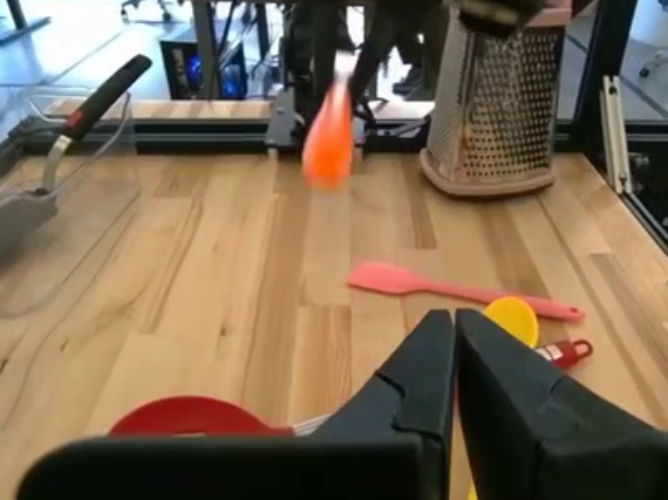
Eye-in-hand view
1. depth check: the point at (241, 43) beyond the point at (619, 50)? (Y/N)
Y
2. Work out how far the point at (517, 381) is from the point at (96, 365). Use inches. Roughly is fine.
16
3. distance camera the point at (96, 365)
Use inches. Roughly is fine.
17
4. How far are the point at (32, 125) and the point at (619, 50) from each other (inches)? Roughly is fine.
30
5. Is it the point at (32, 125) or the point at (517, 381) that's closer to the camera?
point at (517, 381)
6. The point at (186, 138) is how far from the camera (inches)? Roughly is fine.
29
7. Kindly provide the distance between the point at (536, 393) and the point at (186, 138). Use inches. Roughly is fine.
28
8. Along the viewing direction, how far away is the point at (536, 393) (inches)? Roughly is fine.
3
